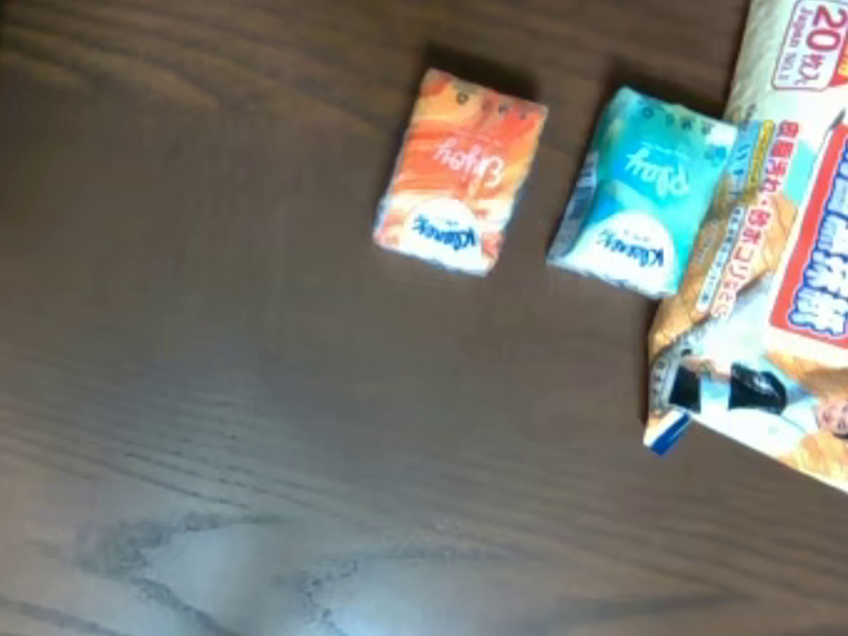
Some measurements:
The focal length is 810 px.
### Width of the teal packet near (662, 148) please. (in mm)
51

### Determine the length of the teal packet near (662, 148). (in mm)
74

### So how far away from us is the teal packet near (662, 148) in this picture? (in mm)
325

